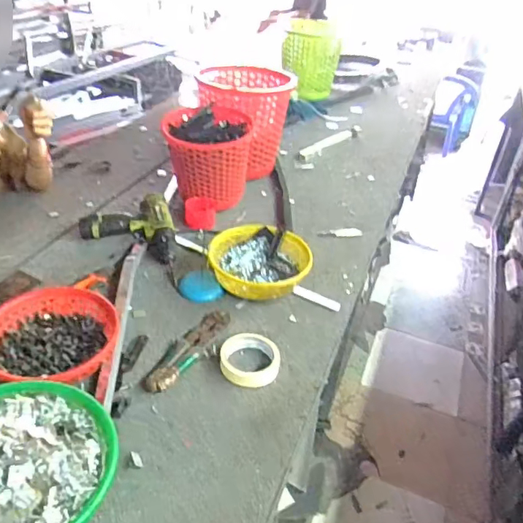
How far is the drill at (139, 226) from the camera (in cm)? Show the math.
Edges: (78, 222), (174, 252)
Real size ~ 20.2 cm
Size in the image = sqrt((174 - 78)**2 + (252 - 222)**2) = 101 px
Focal length ~ 510 px
Distance from the camera = focal length * real size / size in the image = 510 * 20.2 / 101 = 102.0 cm
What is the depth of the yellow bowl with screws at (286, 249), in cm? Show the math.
Edges: (207, 260), (313, 260)
Real size ~ 20.5 cm
Size in the image = 313 - 207 = 106 px
Distance from the camera = focal length * real size / size in the image = 510 * 20.5 / 106 = 98.6 cm
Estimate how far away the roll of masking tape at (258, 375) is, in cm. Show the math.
Edges: (219, 360), (280, 360)
Real size ~ 9.9 cm
Size in the image = 280 - 219 = 61 px
Distance from the camera = focal length * real size / size in the image = 510 * 9.9 / 61 = 82.8 cm
